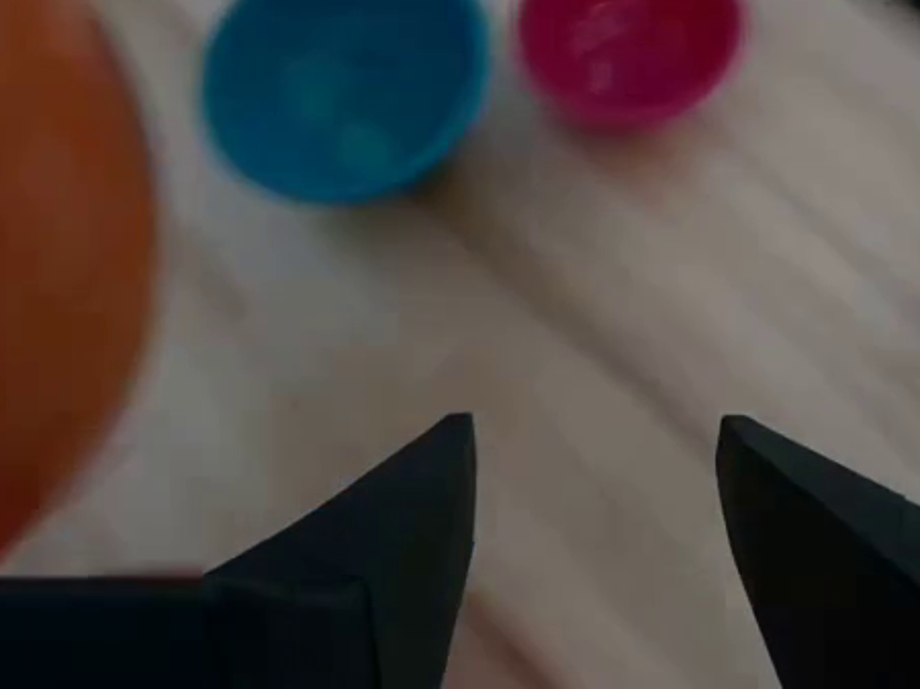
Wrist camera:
Question: How much should the hand move up or down, in its own frame, to line up with the blue bowl near 346,68?
[A] up by 6.0 cm [B] down by 6.0 cm
Answer: A

Question: How much should the hand move up or down, in its own frame, to line up with the red bowl near 632,27?
[A] up by 8.1 cm [B] down by 8.1 cm
Answer: A

Question: How far do I need to slide sideways to line up with the blue bowl near 346,68?
[A] right by 12.3 cm [B] left by 12.3 cm
Answer: B

Question: how far left or right do the fingers have to go to be in line with the red bowl near 632,27
[A] right by 4.2 cm [B] left by 4.2 cm
Answer: A

Question: Robot self-check: advance 71 cm in gripper direction; still short of the red bowl near 632,27?
[A] No [B] Yes
Answer: A

